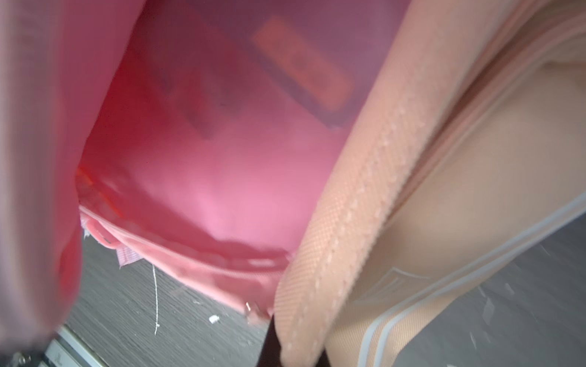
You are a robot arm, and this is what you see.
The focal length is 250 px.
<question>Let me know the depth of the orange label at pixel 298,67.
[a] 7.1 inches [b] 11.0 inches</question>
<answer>[a] 7.1 inches</answer>
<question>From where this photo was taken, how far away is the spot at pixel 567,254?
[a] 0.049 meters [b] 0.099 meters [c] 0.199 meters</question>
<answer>[c] 0.199 meters</answer>
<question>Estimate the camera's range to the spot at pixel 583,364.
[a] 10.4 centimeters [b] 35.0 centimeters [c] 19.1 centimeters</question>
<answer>[c] 19.1 centimeters</answer>
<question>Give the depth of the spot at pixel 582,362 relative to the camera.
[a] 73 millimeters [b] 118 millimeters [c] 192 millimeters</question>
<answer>[c] 192 millimeters</answer>
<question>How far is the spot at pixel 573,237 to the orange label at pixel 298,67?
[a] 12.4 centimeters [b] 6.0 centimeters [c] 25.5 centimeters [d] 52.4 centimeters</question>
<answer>[c] 25.5 centimeters</answer>
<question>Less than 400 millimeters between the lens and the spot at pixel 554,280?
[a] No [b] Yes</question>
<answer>[b] Yes</answer>
